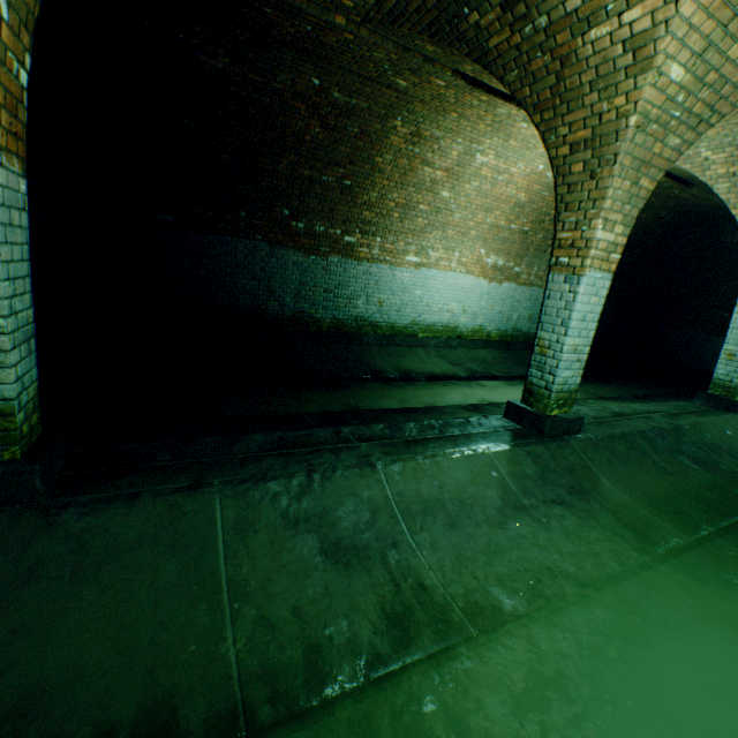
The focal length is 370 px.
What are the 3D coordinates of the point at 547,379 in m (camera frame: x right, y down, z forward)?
(2.06, 0.13, 4.26)

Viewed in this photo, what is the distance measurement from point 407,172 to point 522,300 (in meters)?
5.18

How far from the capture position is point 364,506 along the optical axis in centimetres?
277

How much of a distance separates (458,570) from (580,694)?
2.74 feet

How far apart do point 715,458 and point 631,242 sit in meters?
8.63

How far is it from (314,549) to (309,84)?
6.31m

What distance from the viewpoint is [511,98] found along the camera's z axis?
217 inches

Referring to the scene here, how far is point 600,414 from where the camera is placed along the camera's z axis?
5.39 meters

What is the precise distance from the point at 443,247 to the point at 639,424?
18.2 ft

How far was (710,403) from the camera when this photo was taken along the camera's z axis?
6.77m

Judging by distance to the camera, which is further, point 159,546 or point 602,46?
point 602,46

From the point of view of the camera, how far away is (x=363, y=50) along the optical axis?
15.3ft

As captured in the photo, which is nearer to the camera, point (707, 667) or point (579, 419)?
point (707, 667)

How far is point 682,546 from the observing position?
3.17 metres

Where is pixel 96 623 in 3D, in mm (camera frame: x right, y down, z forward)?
(-1326, 1236, 1794)

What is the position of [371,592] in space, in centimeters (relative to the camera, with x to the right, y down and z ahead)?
(2, 135, 223)

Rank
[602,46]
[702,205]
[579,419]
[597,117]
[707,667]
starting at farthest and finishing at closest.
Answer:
[702,205] > [579,419] > [597,117] > [602,46] > [707,667]

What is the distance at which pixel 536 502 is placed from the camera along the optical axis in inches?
131

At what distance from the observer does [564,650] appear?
219cm

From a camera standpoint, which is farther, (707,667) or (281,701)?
(707,667)

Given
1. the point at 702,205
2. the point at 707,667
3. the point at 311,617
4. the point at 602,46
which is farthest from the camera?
the point at 702,205

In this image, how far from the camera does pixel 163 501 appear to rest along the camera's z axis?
2326mm

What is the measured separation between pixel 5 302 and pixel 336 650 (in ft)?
8.12
